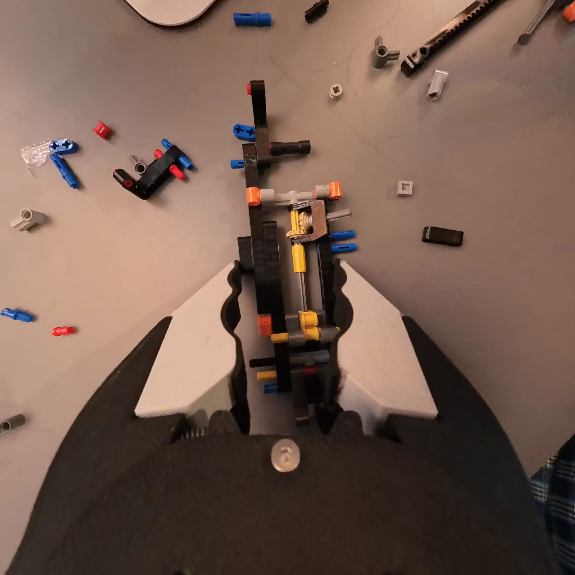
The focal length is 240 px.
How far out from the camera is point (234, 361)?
0.073 m

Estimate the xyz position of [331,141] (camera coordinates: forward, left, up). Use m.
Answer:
(0.156, -0.028, 0.094)

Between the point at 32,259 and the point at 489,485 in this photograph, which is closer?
the point at 489,485

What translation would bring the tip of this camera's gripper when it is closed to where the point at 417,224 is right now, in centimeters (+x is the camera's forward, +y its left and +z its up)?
(0.2, -8.3, 2.5)

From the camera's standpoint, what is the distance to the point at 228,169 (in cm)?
15.6

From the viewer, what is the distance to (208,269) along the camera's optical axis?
0.155 meters

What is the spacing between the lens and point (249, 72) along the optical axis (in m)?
0.157

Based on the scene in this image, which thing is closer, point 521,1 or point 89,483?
point 89,483

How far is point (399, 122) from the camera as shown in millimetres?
155

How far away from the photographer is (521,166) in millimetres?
153

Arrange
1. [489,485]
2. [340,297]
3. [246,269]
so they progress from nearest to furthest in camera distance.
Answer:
[489,485]
[340,297]
[246,269]

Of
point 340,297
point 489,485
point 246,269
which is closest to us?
point 489,485

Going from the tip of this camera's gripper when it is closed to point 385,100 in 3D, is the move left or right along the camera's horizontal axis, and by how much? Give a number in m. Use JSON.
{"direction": "right", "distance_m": 0.063}

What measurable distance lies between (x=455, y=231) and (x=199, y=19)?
8.40 inches

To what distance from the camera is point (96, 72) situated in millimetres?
158

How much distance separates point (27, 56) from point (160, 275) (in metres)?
0.170

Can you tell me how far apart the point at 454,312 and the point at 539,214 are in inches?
3.20

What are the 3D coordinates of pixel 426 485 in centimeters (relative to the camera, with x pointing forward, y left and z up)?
(4.5, -2.6, -3.7)

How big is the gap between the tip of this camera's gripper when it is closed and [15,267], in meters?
0.176

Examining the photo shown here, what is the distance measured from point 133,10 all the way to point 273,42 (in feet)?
0.311

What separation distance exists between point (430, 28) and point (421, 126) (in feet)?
0.208

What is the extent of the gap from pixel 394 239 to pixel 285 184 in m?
0.078

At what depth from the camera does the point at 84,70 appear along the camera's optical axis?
0.159m

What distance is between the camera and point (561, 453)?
152mm

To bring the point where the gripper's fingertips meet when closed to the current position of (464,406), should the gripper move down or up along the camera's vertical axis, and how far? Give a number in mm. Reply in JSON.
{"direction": "down", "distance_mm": 46}

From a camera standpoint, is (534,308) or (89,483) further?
(534,308)

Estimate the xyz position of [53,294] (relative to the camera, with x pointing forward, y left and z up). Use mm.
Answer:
(156, 151, -5)
